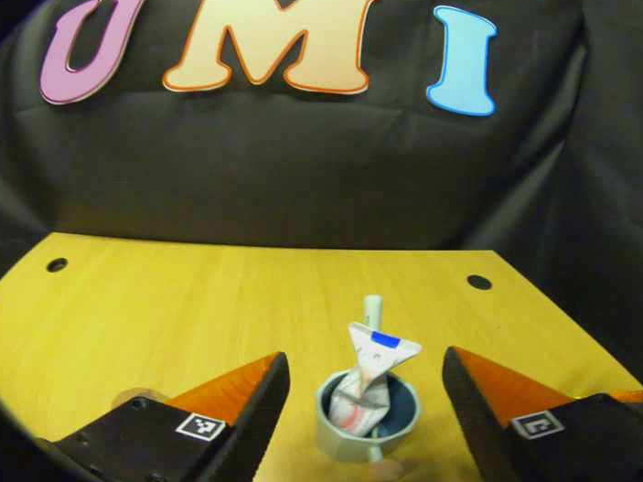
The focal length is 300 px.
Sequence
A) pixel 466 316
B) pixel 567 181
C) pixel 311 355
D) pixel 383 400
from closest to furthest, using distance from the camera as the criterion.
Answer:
pixel 383 400 → pixel 311 355 → pixel 466 316 → pixel 567 181

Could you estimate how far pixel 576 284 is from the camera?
0.517 m

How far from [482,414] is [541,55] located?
30.99 inches

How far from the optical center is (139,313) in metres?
0.345

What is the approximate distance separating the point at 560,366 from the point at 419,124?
53.4 centimetres

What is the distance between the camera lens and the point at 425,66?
43.3cm

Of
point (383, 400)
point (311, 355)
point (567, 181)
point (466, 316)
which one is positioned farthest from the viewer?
point (567, 181)

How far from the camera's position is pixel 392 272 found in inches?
21.27

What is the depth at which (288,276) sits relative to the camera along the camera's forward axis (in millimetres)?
488

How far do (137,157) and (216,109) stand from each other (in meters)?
0.186

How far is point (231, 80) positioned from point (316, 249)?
1.335 feet

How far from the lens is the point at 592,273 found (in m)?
0.479

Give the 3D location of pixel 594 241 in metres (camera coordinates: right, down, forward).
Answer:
(0.634, 0.006, 0.463)

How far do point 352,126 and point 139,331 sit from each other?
492mm

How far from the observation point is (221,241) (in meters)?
0.573

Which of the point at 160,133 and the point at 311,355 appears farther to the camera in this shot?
the point at 160,133

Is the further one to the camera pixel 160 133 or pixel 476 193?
pixel 476 193

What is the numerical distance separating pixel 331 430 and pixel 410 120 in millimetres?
539

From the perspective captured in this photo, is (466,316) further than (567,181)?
No

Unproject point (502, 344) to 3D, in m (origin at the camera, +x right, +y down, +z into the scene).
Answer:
(0.259, 0.178, 0.346)

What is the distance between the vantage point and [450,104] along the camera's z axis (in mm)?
460

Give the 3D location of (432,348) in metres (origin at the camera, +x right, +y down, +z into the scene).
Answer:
(0.139, 0.162, 0.337)

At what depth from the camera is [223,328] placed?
35.4 centimetres
